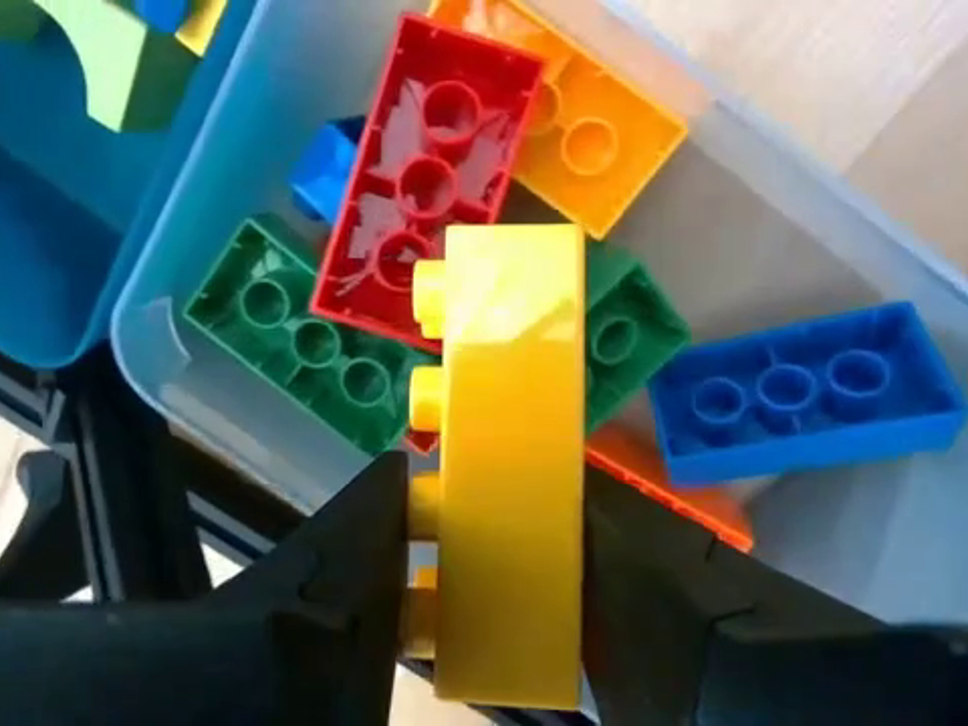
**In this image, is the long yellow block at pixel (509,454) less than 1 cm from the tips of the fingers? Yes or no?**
no

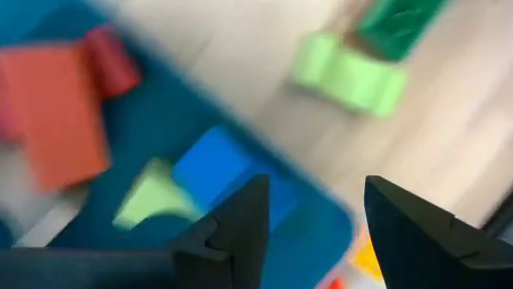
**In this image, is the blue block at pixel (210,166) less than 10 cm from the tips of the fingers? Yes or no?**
yes

